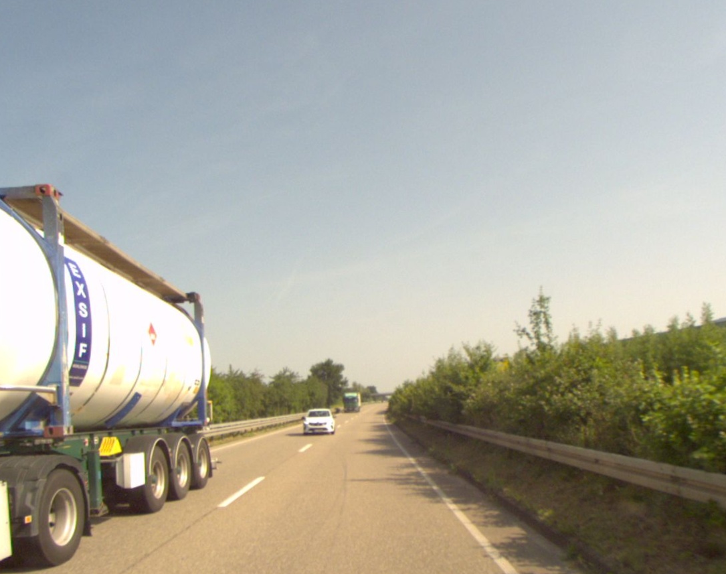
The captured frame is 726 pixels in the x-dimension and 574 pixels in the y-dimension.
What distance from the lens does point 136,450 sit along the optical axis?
29.3 feet

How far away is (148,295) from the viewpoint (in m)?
11.5

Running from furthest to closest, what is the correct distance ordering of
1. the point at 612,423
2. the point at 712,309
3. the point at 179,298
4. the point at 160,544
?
the point at 712,309 → the point at 179,298 → the point at 612,423 → the point at 160,544

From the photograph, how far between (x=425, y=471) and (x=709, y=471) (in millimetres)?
10531

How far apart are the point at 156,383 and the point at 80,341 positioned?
2678mm

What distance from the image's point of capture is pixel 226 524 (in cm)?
833

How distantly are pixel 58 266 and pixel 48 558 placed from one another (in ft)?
9.99

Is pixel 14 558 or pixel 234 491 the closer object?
pixel 14 558

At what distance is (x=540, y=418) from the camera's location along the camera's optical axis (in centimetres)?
1108

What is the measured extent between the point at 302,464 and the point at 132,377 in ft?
31.3

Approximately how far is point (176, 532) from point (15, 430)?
2680 millimetres

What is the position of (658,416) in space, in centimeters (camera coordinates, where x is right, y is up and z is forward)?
(344, -151, 701)

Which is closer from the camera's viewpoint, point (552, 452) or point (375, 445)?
point (552, 452)

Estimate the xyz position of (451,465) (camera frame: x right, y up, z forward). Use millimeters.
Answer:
(2132, -4277, 14160)

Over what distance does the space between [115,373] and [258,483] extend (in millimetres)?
6069

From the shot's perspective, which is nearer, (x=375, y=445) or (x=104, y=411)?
(x=104, y=411)

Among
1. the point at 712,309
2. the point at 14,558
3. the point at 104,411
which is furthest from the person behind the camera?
the point at 712,309

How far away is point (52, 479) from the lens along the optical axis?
587 centimetres

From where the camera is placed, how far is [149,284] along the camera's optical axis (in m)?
10.7

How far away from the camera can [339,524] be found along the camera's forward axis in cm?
814

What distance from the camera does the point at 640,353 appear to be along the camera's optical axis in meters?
41.9

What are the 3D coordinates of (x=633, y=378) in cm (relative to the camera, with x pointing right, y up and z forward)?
(420, -143, 942)

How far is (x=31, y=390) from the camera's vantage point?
606 cm
